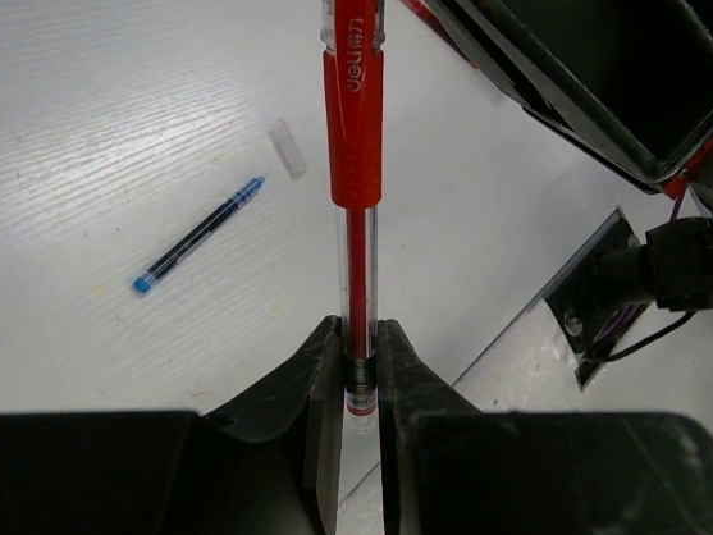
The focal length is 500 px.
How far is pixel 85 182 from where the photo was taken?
308 millimetres

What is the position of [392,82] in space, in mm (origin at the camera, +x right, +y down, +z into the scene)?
(33, -168, 454)

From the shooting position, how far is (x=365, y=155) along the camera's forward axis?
3.77 inches

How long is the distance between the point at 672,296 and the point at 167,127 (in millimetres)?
452

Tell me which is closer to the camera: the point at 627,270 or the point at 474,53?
the point at 474,53

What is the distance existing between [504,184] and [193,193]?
0.315 m

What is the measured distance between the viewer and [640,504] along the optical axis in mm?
29

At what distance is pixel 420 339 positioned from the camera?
0.418m

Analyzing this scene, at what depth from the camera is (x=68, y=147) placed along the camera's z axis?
1.006ft

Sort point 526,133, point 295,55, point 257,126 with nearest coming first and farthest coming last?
point 257,126, point 295,55, point 526,133

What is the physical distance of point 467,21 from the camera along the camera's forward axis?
0.094 metres

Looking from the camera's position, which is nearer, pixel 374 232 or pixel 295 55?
pixel 374 232

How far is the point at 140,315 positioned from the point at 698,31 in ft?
0.995

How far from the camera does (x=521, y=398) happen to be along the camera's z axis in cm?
46.5

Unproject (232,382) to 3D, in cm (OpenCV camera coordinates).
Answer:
(-8.1, 7.5, 33.1)

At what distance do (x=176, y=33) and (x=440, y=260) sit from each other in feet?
0.888

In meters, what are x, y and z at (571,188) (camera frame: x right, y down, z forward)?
(0.252, -0.092, 0.573)

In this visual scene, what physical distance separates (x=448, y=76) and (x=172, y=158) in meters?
0.291

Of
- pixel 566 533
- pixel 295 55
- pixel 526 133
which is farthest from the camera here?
pixel 526 133

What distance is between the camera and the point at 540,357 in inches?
19.30

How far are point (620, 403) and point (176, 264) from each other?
49.6 cm

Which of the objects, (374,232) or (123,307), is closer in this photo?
(374,232)

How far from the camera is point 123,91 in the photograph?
33.0cm
